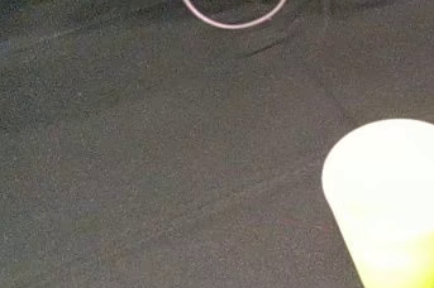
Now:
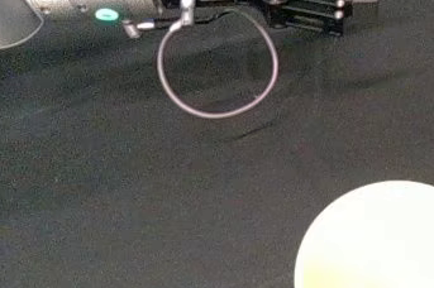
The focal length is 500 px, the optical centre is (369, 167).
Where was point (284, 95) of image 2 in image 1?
[294, 15]
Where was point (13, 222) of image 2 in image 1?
[43, 130]
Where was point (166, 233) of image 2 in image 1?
[190, 134]
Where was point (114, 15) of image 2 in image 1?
out of view
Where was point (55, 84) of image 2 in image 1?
[68, 11]
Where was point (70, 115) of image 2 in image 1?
[86, 38]
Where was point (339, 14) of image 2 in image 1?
out of view
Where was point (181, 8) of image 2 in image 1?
out of view
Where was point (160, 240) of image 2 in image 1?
[185, 141]
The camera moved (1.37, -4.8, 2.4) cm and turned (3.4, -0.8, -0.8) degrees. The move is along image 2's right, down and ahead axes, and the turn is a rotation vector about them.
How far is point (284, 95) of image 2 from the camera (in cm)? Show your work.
Same point in image 1: (294, 15)
Lens distortion: small
Corrected for the turn = (294, 15) rotated by (-3.4, 0.8, 0.8) degrees = (304, 46)
Parallax in y = 46 - 95 = -49 px
Pixels from centre = 46 - 167 = -121 px
Depth = (focal length · move down - pixels from centre · move ahead) / parallax = (500 · (-4.8) - (-121) · 2.4) / (-49) = (-2400 - (-290.4)) / (-49) = -2109.6 / (-49) = 43.1 cm
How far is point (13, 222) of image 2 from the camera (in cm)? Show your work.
Same point in image 1: (43, 130)
Lens distortion: too large to triangulate
Depth by eye ≈ 34.7 cm
